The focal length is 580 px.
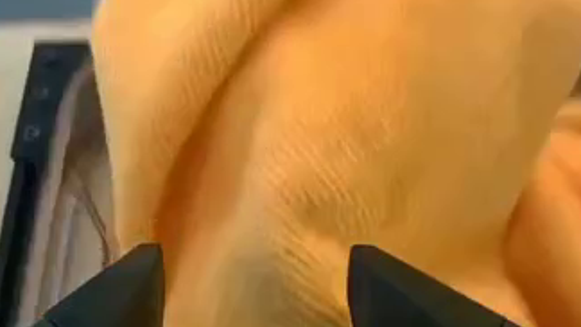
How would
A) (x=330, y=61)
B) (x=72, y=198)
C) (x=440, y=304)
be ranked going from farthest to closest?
(x=72, y=198) > (x=330, y=61) > (x=440, y=304)

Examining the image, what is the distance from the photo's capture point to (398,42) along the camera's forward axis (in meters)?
0.14

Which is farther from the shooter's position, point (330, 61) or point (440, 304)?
point (330, 61)

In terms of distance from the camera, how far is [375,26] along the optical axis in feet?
0.48

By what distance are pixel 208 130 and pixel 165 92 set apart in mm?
14

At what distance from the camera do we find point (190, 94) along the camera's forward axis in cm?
13.9

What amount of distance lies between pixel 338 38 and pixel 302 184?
0.128 feet

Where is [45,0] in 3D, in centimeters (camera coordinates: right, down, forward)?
(-63.0, -41.9, 142.9)

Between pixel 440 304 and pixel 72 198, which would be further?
pixel 72 198

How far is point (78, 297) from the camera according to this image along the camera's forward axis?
0.255 ft

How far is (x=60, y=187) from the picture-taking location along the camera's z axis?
260mm

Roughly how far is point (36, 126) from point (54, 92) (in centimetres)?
1.9

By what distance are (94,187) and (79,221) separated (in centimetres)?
1.7

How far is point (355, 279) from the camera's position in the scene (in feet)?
0.33

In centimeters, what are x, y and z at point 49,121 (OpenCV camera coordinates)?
(-11.8, -2.1, 27.2)

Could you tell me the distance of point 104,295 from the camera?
7.8 centimetres

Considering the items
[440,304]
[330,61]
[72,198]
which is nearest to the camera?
[440,304]

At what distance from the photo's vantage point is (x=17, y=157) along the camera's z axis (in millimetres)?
268

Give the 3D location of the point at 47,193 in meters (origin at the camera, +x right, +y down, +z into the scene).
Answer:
(-0.114, 0.014, 0.259)

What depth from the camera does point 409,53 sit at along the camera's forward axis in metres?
0.14

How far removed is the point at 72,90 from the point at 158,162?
158 mm

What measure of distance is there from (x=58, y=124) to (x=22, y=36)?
0.06 m
